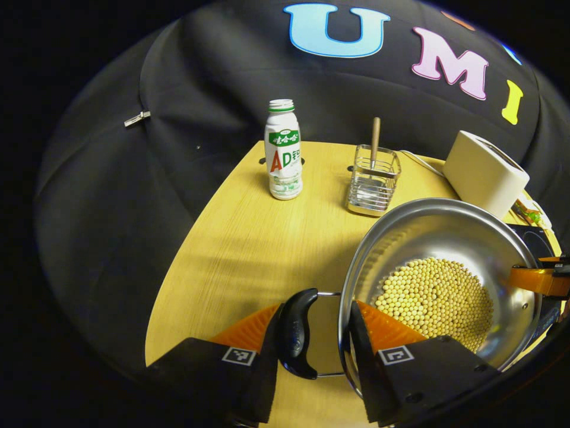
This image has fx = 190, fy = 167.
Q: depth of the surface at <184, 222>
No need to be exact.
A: ~0.65 metres
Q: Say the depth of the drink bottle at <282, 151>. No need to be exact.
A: ~0.28 metres
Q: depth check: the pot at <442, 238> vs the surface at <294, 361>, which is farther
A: the pot at <442, 238>
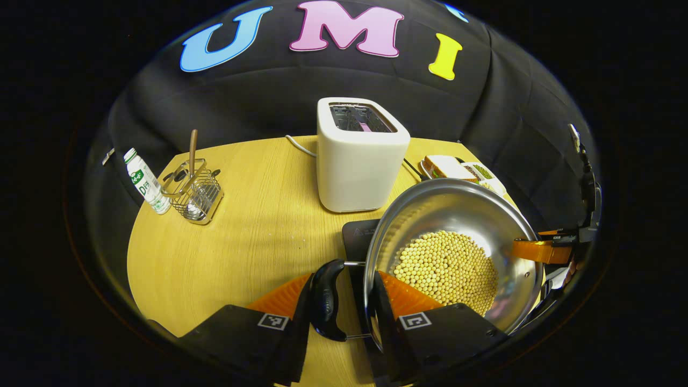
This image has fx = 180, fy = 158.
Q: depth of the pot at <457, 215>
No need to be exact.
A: ~0.21 metres
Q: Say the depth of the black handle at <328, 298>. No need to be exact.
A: ~0.10 metres
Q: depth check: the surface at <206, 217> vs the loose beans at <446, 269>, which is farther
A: the surface at <206, 217>
